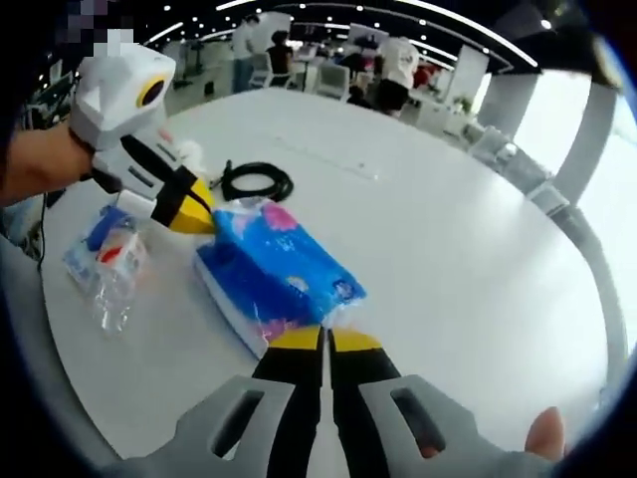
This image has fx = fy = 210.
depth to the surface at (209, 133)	43 cm
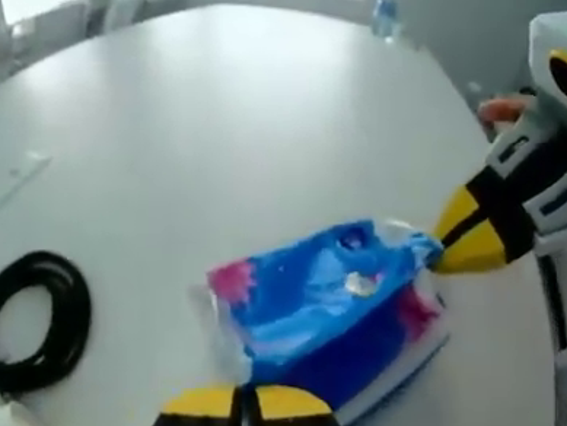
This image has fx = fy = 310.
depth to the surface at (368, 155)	35 cm
